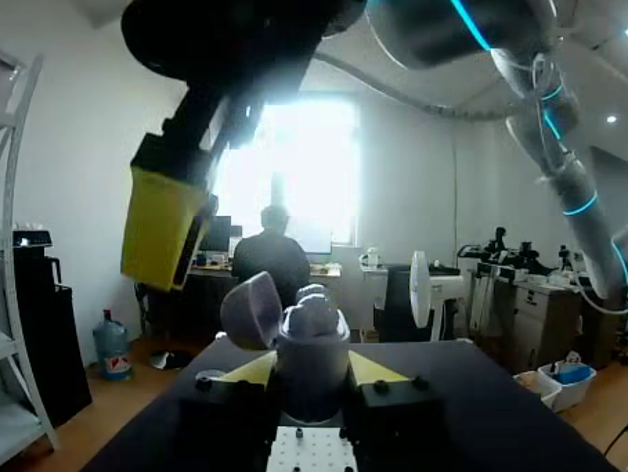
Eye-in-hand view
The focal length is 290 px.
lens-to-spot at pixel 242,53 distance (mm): 93
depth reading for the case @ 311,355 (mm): 81
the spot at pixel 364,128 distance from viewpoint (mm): 2884
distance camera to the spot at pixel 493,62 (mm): 1786
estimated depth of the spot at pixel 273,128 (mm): 2955
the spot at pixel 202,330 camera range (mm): 2653
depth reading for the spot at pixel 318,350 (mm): 82
